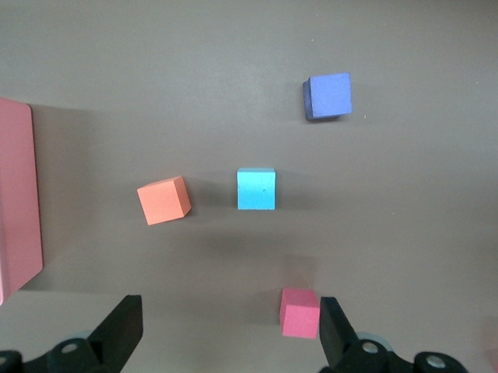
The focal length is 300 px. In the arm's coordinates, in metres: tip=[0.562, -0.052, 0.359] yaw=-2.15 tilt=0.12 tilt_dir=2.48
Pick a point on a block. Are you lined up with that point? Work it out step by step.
Block: at (165, 201)
Going straight down, the gripper lands at: (246, 189)
Offset right in the image ≈ -0.126 m
Offset up in the image ≈ -0.017 m
Image right, in the arm's axes = (cos(yaw), sin(yaw)) = (cos(-2.15), sin(-2.15)) = (-0.547, -0.837)
Image up, in the arm's axes = (-sin(yaw), cos(yaw)) = (0.837, -0.547)
Move = offset right × image right + offset up × image up = -0.126 × (-0.547, -0.837) + (-0.017) × (0.837, -0.547) = (0.055, 0.115) m
Target = tip + move = (0.562, -0.052) + (0.055, 0.115) = (0.617, 0.063) m
Length of the move = √(0.055² + 0.115²) = 0.127 m
Lined up (within 0.02 m)? 0.127 ≥ 0.02, so no
